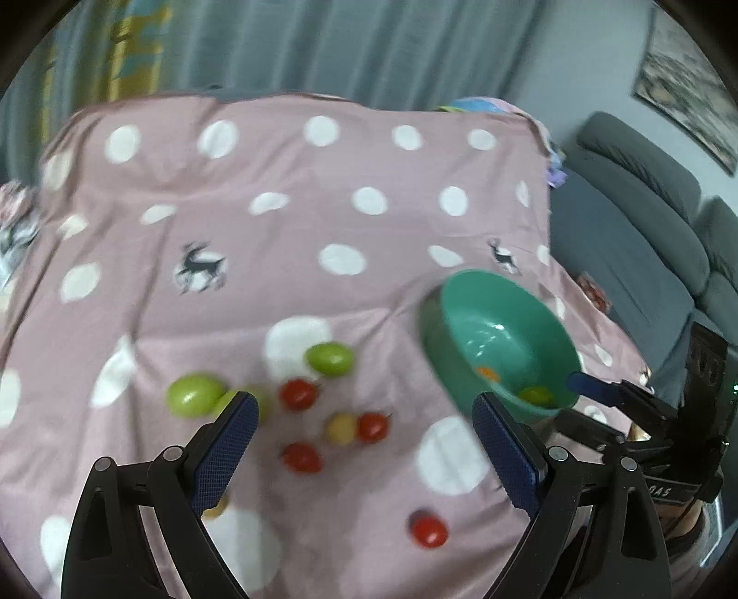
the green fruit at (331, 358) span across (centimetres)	3.2
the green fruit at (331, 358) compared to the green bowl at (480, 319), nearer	green fruit
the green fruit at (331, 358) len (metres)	0.045
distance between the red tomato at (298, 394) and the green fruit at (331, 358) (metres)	0.047
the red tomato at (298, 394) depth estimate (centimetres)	22.5
